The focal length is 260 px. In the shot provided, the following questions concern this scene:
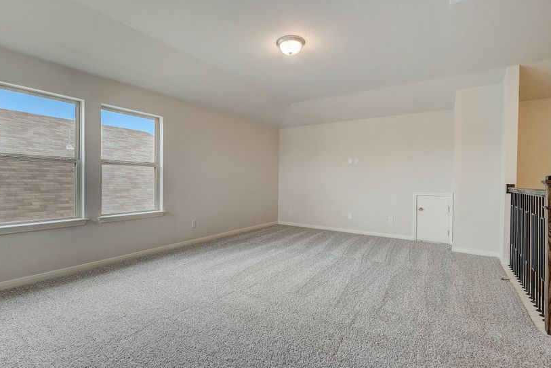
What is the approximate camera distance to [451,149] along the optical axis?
4.60m

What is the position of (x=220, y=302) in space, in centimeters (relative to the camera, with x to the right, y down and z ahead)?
(-49, 105, 236)

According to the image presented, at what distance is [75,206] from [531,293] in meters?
4.88

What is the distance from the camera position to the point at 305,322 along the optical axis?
205 cm

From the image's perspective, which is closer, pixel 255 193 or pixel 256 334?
pixel 256 334

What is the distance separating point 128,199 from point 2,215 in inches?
50.0

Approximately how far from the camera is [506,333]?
1.93 metres

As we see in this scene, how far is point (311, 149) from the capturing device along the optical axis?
6.11 m

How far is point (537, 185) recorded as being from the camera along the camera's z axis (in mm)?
4269

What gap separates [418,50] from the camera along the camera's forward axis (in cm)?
305

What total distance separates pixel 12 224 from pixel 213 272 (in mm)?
2101

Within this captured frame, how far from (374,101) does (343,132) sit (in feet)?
3.41

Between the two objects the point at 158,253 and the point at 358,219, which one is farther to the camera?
the point at 358,219

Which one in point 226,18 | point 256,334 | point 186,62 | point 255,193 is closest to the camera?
point 256,334

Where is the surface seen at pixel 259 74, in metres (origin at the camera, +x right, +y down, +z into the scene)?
(-0.24, -1.60, 3.82)

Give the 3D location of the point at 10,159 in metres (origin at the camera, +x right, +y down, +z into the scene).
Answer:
(-2.72, -0.25, 2.67)

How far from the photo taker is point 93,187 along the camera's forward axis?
3.25 meters

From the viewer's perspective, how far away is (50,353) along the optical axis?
1.66 metres

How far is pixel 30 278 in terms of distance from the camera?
274 cm

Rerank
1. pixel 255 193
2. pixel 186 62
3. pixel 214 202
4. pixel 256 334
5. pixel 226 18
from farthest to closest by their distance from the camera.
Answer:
pixel 255 193 → pixel 214 202 → pixel 186 62 → pixel 226 18 → pixel 256 334

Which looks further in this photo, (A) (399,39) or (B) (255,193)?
(B) (255,193)

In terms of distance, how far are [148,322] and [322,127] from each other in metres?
4.99

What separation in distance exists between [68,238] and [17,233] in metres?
0.45
